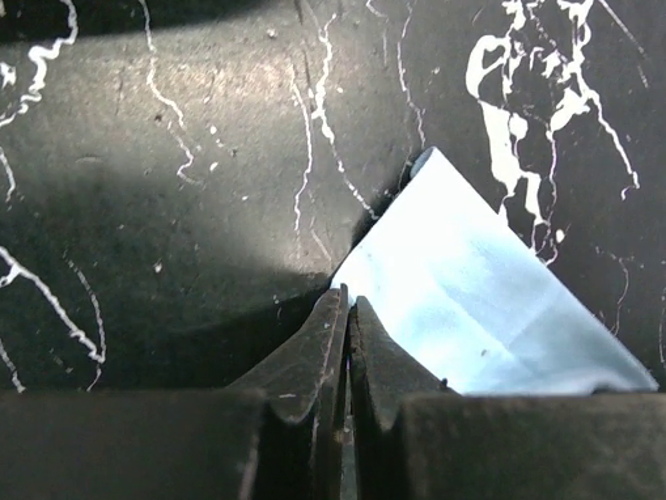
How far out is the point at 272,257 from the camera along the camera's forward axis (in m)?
0.143

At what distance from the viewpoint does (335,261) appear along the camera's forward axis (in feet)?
0.494

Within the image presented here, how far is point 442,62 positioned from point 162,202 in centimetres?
9.2

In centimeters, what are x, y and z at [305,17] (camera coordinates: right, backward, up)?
(-0.7, -13.7, 6.3)

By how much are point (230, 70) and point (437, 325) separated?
9.8cm

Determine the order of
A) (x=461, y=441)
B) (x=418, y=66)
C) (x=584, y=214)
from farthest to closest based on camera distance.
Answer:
(x=584, y=214)
(x=418, y=66)
(x=461, y=441)

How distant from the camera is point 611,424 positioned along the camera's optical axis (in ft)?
0.105

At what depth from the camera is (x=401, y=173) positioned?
15.5cm

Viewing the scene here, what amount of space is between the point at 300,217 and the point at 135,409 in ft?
0.370

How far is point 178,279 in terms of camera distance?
0.135 metres

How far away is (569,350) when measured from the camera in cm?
18.2

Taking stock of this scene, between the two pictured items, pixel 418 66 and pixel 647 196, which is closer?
pixel 418 66

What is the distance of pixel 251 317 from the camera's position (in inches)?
5.65

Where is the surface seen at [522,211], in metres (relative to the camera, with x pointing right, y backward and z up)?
(0.065, -0.174, 0.013)

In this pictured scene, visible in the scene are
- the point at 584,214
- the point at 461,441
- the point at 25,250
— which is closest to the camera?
the point at 461,441

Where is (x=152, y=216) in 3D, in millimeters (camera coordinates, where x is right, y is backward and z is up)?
(-45, -130, 8)

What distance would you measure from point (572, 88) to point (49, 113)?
6.36 inches

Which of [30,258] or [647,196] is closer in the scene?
[30,258]

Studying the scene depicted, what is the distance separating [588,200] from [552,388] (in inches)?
2.75

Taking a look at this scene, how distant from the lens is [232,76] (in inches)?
5.22

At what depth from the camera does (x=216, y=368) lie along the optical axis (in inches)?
5.58

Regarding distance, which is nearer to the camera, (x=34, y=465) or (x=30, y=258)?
(x=34, y=465)

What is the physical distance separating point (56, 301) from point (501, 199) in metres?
0.134
